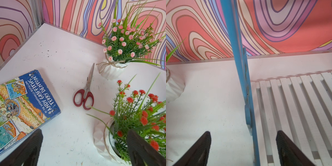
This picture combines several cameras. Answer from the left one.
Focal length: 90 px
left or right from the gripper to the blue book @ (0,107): left
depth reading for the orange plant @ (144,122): 11.7 centimetres
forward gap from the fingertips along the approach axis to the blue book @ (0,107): 10.1 centimetres
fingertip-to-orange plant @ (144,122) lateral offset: 7.7 centimetres to the right
